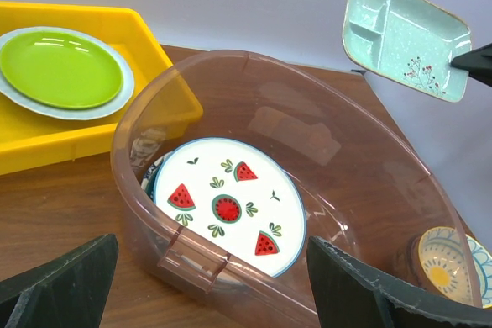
Scanning sideways across the image, starting from which edge, right or left, would the white plate at pixel x=99, y=112 turn up sooner?
Answer: left
If the camera wanted to lean toward the lime plate at pixel x=58, y=68, which way would it lean, left or right?
Answer: left
Which side of centre, left or right, is the only one the lime plate at pixel x=58, y=68 is present in?
Answer: left
